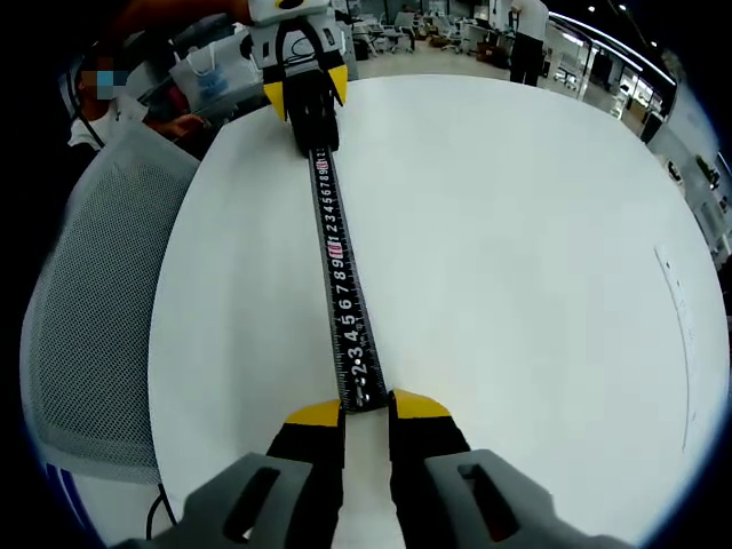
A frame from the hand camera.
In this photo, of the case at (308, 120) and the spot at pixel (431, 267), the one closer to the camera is the spot at pixel (431, 267).
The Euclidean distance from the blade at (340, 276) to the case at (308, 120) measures 15.8 cm.
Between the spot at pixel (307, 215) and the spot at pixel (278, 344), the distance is 10.5 cm.
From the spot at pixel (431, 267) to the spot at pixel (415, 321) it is 3.9 cm.
